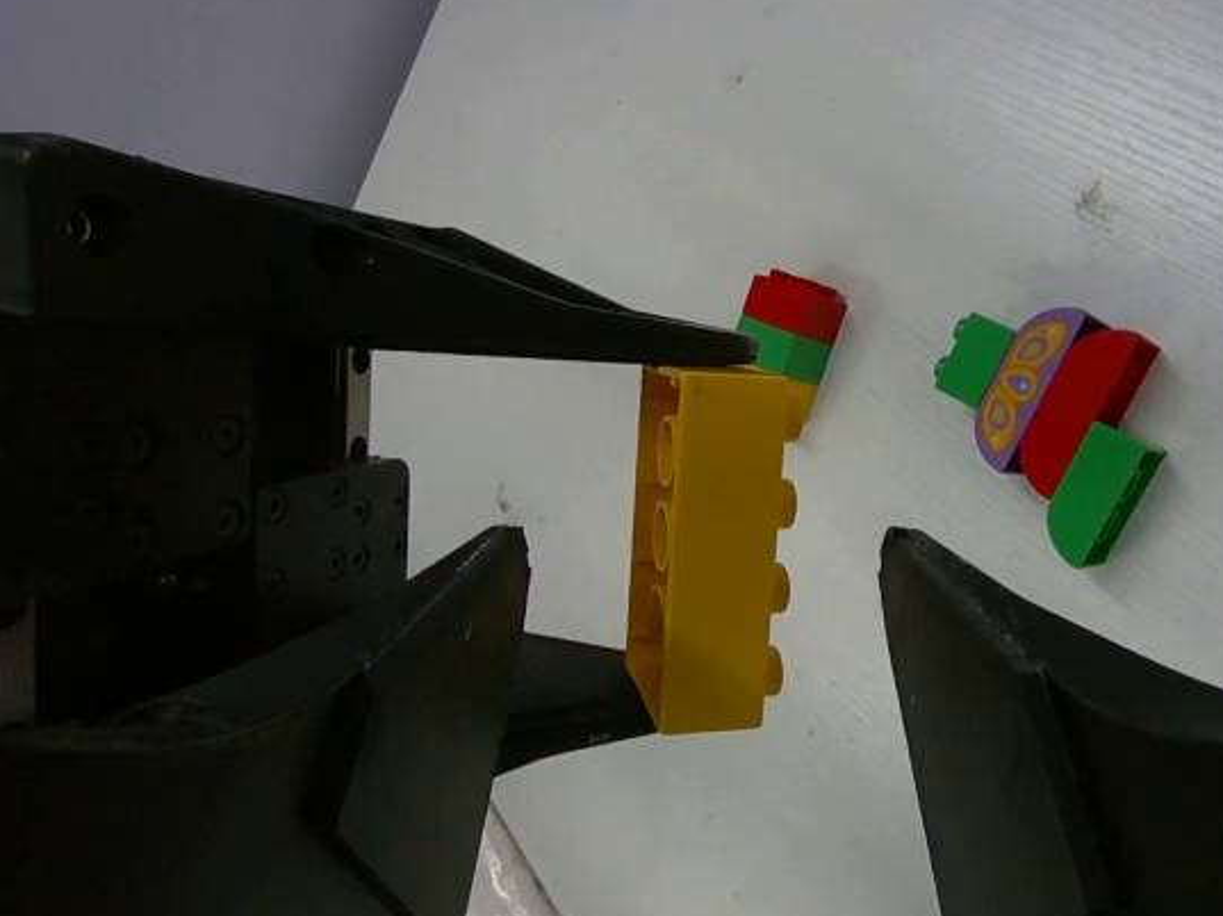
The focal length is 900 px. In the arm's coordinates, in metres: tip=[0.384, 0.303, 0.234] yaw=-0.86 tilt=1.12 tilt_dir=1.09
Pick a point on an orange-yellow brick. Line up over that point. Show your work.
Orange-yellow brick: pixel (716, 502)
Going straight down, the gripper lands at: (712, 543)
Error right in the image ≈ 0.001 m
Error up in the image ≈ 0.007 m
Image right, in the arm's axes = (cos(yaw), sin(yaw)) = (cos(-0.86), sin(-0.86)) = (0.652, -0.758)
Image up, in the arm's axes = (-sin(yaw), cos(yaw)) = (0.758, 0.652)
Move = error right * image right + error up * image up = 0.001 * (0.652, -0.758) + 0.007 * (0.758, 0.652) = (0.006, 0.004) m
Target = tip + move = (0.384, 0.303) + (0.006, 0.004) = (0.390, 0.307) m
Length of the move = sqrt(0.006^2 + 0.004^2) = 0.007 m
Already lined up (within 0.02 m)? 0.007 < 0.02, so yes
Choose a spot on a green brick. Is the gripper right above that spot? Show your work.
Green brick: pixel (1110, 472)
Going straight down, the gripper lands at: (712, 543)
Error right in the image ≈ 0.018 m
Error up in the image ≈ 0.022 m
Image right, in the arm's axes = (cos(yaw), sin(yaw)) = (cos(-0.86), sin(-0.86)) = (0.652, -0.758)
Image up, in the arm's axes = (-sin(yaw), cos(yaw)) = (0.758, 0.652)
Move = error right * image right + error up * image up = 0.018 * (0.652, -0.758) + 0.022 * (0.758, 0.652) = (0.028, 0.001) m
Target = tip + move = (0.384, 0.303) + (0.028, 0.001) = (0.412, 0.304) m
Length of the move = sqrt(0.028^2 + 0.001^2) = 0.028 m
Lined up (within 0.02 m)? 0.028 >= 0.02, so no
